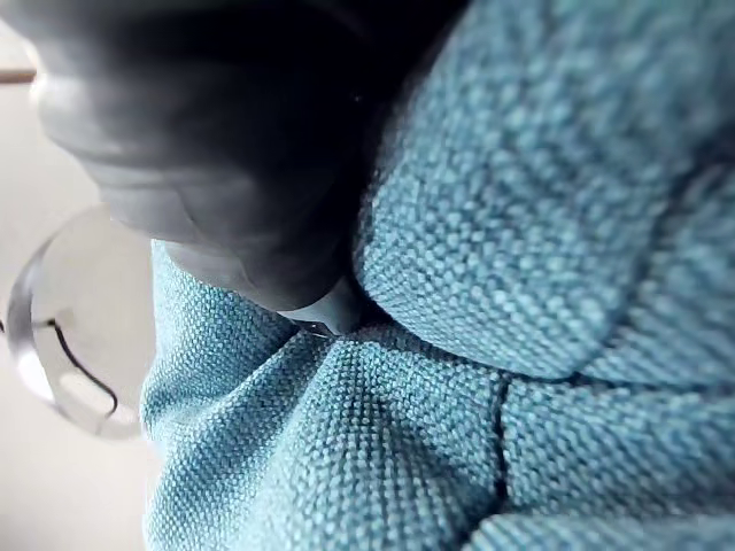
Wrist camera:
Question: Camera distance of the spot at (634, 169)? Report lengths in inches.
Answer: 1.4

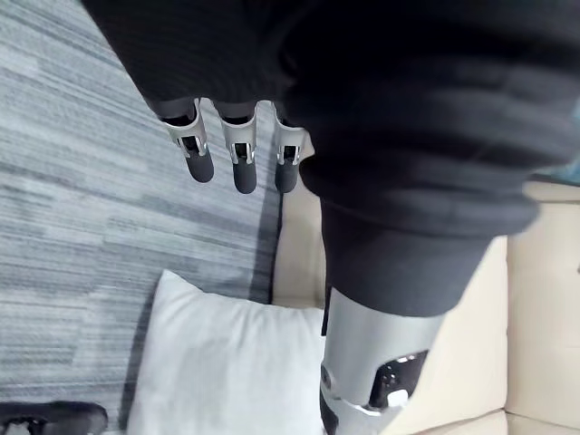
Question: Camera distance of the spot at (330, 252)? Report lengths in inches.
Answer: 3.1

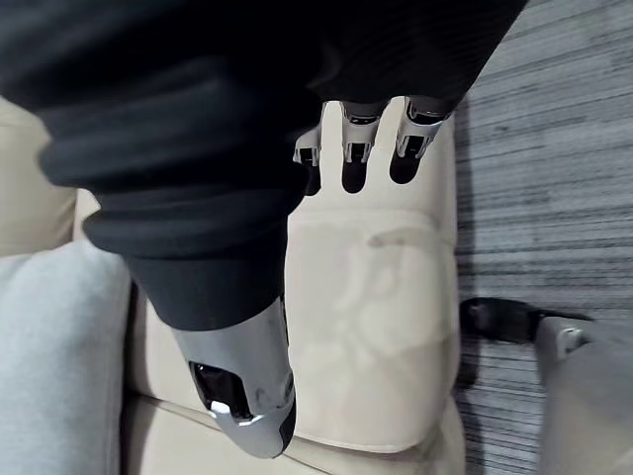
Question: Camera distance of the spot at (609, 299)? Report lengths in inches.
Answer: 18.2

